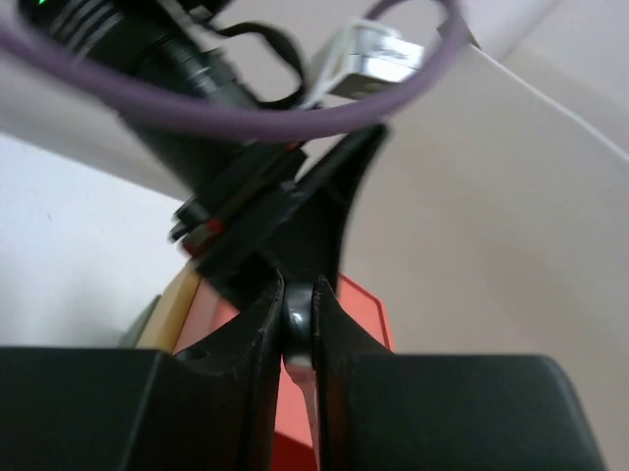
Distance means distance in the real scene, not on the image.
| direct distance point [231, 72]–point [534, 96] | 55.2 centimeters |
| direct distance point [396, 303]–the silver wrench at [298, 326] | 53.8 centimeters |
| direct distance point [189, 310]–point [397, 46] | 25.1 centimeters |
| direct distance point [151, 204]–point [282, 270] | 53.2 centimeters |
| closer to viewer the silver wrench at [298, 326] vs point [282, 270] | the silver wrench at [298, 326] |
